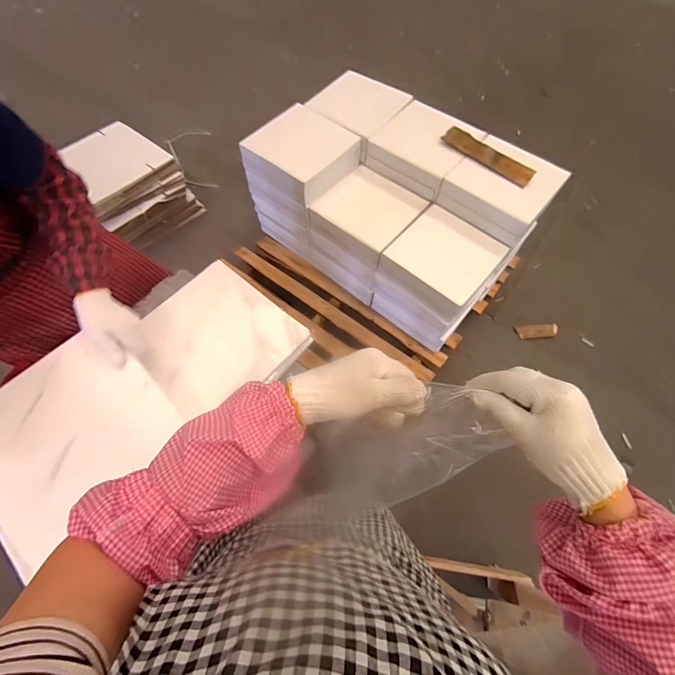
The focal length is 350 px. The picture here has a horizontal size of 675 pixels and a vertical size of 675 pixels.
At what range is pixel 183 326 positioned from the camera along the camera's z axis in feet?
2.466

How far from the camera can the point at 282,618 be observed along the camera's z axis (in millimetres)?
203

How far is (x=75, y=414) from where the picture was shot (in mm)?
578

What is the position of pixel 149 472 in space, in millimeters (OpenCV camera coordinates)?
(-168, 121, 313)

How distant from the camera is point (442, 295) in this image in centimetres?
114.9

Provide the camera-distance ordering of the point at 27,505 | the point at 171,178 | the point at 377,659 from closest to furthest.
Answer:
the point at 377,659 → the point at 27,505 → the point at 171,178

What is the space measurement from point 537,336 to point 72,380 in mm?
1644

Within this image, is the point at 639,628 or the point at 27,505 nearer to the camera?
the point at 639,628

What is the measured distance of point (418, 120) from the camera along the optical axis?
1.365 meters

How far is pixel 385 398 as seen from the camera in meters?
0.332

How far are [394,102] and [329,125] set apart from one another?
0.318m

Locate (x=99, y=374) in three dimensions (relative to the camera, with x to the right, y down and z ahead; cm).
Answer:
(-39.7, 6.1, 58.3)

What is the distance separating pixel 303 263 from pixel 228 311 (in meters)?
0.828

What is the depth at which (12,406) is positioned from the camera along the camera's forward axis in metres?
0.577

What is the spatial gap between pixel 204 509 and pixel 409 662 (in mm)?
198

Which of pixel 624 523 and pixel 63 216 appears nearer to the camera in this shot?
pixel 624 523

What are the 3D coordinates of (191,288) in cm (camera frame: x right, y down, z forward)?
(-33.3, -11.3, 79.7)

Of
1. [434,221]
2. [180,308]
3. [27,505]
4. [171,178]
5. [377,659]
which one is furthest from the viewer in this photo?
[171,178]

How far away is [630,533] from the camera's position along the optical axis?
0.883 ft

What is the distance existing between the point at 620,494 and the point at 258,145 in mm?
1374

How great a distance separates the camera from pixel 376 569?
28.9 cm

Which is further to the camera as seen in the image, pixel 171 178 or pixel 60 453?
pixel 171 178

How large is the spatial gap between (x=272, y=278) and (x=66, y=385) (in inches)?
40.27
